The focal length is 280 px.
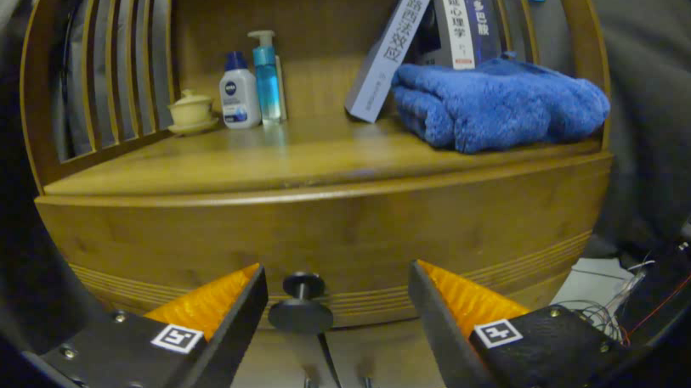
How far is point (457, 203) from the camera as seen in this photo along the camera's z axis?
16.4cm

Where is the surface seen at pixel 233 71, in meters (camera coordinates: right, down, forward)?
(-0.178, -0.217, 0.373)

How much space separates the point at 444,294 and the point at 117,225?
8.55 inches

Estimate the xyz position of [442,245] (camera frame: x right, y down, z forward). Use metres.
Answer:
(0.064, 0.041, 0.176)

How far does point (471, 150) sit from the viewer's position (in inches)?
6.86

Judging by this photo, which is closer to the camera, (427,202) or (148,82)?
(427,202)

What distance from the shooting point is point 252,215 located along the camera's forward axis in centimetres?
15.6

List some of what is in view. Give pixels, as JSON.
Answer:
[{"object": "countertop", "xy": [265, 166]}]

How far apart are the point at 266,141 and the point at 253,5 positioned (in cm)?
37.1

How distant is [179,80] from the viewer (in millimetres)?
440

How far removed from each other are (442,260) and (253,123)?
14.57 inches

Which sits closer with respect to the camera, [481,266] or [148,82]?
[481,266]

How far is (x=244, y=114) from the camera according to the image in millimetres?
405

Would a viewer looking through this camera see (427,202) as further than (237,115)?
No

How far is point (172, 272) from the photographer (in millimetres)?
172

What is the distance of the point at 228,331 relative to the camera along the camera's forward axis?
0.084 m

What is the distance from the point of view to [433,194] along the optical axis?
160 mm

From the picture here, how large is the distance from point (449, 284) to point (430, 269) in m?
0.018
